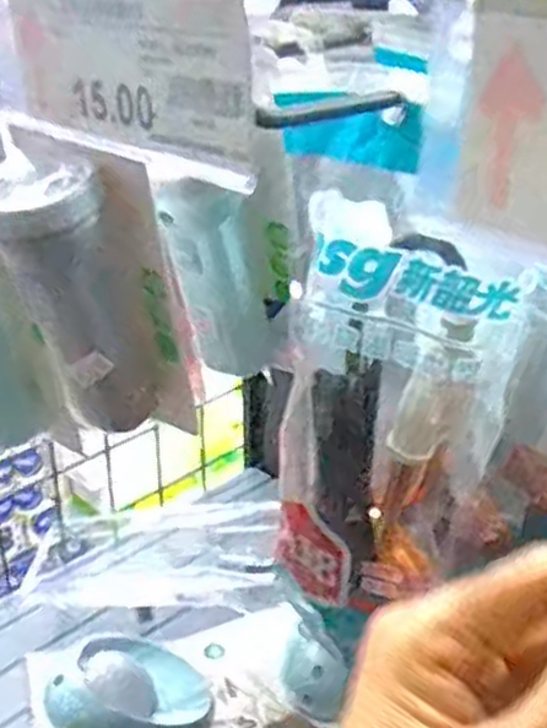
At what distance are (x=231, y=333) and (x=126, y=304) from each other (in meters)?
0.077

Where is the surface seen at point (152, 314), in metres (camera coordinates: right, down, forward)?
(-0.052, -0.021, 0.397)

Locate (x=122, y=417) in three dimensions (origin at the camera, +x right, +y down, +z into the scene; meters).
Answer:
(-0.071, 0.025, 0.422)

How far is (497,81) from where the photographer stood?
0.505ft

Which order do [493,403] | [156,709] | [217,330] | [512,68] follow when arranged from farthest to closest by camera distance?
[156,709]
[217,330]
[493,403]
[512,68]

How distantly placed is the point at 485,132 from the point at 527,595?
0.402ft

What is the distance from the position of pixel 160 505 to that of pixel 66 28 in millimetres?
566

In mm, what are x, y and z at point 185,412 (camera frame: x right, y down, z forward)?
(-42, 23, 431)

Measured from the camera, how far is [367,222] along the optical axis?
0.334 m

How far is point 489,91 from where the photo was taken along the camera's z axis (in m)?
0.156

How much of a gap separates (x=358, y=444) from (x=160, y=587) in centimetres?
36.3

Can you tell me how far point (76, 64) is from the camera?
0.231 m

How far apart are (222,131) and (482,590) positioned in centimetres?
13.1

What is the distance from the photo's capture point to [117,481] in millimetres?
736

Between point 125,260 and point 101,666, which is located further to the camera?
point 101,666

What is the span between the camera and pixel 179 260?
417 millimetres

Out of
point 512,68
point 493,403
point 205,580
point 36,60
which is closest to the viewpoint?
point 512,68

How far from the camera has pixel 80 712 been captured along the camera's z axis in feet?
1.717

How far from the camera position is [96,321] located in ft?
1.275

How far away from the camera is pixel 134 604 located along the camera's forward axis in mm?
666

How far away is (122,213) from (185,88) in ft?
0.538

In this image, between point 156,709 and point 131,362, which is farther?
point 156,709

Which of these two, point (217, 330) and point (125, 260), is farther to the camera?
point (217, 330)
